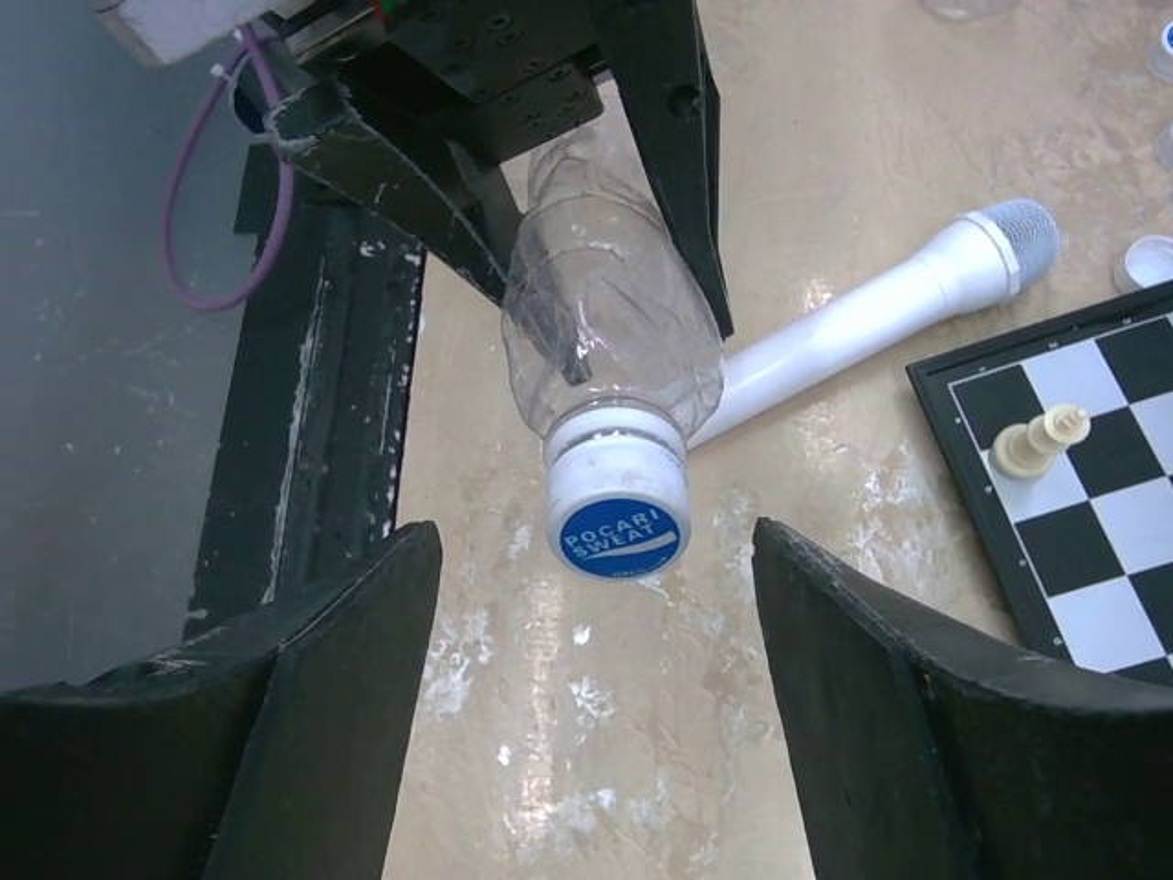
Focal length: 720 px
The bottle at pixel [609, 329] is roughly 2.1 in across.
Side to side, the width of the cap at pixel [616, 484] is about 1.1 in.
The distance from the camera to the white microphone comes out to 13.1 in.
